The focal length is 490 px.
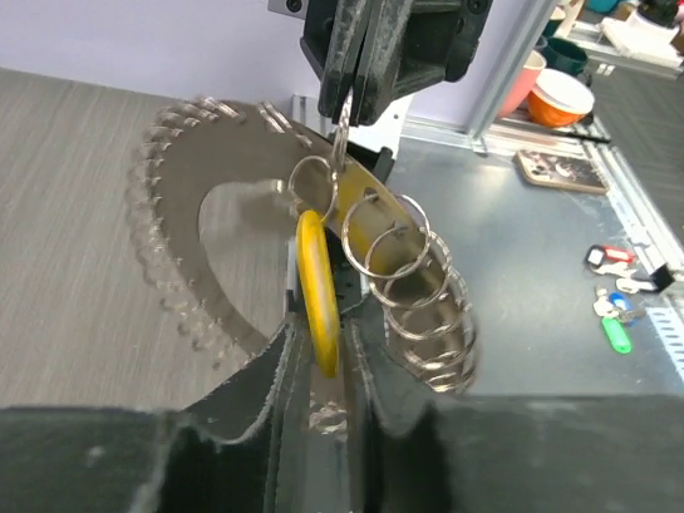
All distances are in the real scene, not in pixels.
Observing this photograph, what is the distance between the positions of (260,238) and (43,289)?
0.218 m

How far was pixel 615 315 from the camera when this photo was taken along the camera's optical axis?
607mm

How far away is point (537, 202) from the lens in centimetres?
72.9

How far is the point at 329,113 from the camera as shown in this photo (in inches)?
4.54

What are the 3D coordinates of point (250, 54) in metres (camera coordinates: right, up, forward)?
(-0.127, 0.280, 0.683)

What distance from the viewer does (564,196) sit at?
2.478 feet

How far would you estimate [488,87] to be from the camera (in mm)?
748

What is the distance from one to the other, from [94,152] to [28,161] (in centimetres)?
7.0

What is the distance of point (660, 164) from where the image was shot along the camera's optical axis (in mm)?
2668

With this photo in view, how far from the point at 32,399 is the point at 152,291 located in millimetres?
136

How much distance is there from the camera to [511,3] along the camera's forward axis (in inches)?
26.12

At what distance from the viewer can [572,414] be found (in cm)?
3.4

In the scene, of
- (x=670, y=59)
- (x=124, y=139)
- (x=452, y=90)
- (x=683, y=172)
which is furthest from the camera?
(x=683, y=172)

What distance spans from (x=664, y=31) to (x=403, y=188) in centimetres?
91.8

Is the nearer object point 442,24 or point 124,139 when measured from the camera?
point 442,24

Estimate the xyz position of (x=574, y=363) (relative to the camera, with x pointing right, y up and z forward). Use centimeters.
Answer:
(25.7, -11.8, 54.4)

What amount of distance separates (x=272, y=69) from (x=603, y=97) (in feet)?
9.916

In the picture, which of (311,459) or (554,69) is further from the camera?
(554,69)

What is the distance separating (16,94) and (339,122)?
662 millimetres

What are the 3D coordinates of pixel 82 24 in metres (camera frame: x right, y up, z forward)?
(-0.336, 0.301, 0.632)

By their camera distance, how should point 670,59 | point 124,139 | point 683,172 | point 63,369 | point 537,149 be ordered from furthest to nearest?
point 683,172 > point 670,59 > point 537,149 > point 124,139 > point 63,369

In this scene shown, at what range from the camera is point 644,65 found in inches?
45.68

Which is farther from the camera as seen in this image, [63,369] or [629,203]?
[629,203]
